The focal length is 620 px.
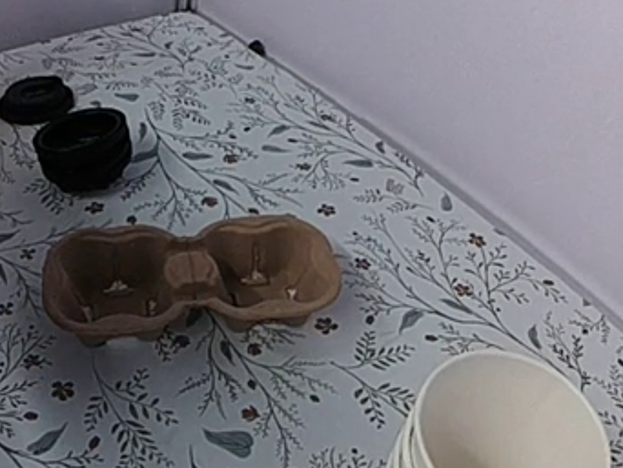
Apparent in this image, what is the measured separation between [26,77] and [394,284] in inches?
20.76

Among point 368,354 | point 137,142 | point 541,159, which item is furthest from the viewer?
point 137,142

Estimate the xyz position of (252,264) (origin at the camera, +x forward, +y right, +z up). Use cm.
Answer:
(48.8, -4.7, -2.4)

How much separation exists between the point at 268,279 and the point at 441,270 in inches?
6.15

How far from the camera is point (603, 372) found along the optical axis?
1.553ft

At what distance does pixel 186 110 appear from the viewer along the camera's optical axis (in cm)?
68.7

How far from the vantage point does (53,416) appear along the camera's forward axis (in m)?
0.37

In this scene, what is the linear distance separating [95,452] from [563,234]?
18.11 inches

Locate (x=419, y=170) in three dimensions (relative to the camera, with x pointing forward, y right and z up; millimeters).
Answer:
(660, 116, 69)

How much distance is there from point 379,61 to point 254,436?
468 mm

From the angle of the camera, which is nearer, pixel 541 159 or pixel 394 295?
pixel 394 295

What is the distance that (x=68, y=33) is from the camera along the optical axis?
2.892 ft

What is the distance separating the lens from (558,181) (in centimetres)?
56.3

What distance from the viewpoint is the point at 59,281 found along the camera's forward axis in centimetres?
40.9

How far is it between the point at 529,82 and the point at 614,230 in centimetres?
15.9

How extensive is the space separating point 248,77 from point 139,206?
11.42 inches

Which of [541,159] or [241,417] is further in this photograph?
[541,159]

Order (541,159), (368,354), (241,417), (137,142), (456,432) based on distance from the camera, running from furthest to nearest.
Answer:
1. (137,142)
2. (541,159)
3. (368,354)
4. (241,417)
5. (456,432)

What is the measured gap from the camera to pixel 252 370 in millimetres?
427

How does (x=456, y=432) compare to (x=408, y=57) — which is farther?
(x=408, y=57)

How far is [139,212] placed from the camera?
0.54m

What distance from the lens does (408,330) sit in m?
0.48

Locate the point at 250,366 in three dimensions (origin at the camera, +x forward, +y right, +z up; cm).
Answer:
(43.1, -4.3, -9.4)
